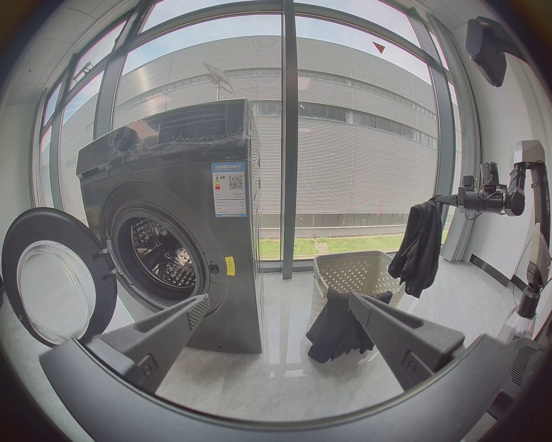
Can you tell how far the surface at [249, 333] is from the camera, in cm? Maybe 43.9 centimetres.
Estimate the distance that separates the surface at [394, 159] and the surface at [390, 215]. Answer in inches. Close to 17.6 inches.
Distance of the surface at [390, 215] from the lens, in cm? 105.2 centimetres, roughly.
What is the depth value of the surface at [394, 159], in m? The depth is 0.897 metres.
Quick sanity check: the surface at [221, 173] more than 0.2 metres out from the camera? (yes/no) Yes.
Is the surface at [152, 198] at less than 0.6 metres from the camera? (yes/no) Yes.
